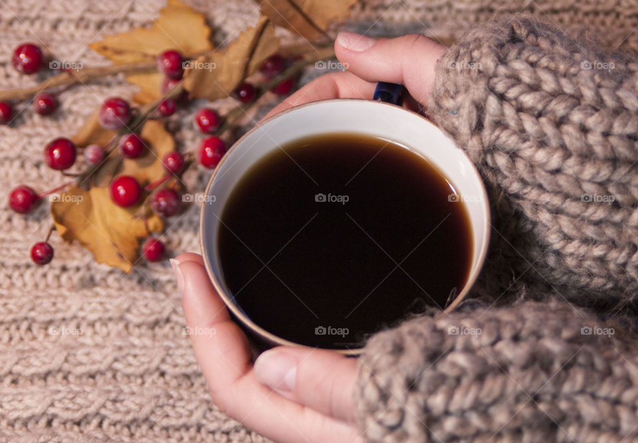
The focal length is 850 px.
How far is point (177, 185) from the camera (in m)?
0.369
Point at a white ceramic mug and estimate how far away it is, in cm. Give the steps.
Location: (341, 123)
Opposite edges: (203, 198), (466, 157)
Size in pixels = sqrt((466 - 203)^2 + (198 - 157)^2) = 266 px
Real size: about 9.1 cm
Distance from the camera = focal length * real size / size in pixels = 850 * 9.1 / 266 = 29.1 cm
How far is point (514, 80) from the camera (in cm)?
27.6
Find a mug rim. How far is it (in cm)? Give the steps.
Location: (274, 337)
Opposite edges: (203, 257), (488, 205)
Size in pixels = sqrt((488 - 203)^2 + (257 - 205)^2) = 290 px
Real size: about 9.0 cm
Distance from the camera = focal length * real size / size in pixels = 850 * 9.0 / 290 = 26.4 cm
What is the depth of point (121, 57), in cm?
37.6
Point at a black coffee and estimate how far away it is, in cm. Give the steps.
Location: (342, 239)
Opposite edges: (220, 255), (468, 223)
Size in pixels = sqrt((468 - 220)^2 + (255 - 223)^2) = 250 px
Real size: about 8.6 cm
Distance from the camera = focal length * real size / size in pixels = 850 * 8.6 / 250 = 29.2 cm
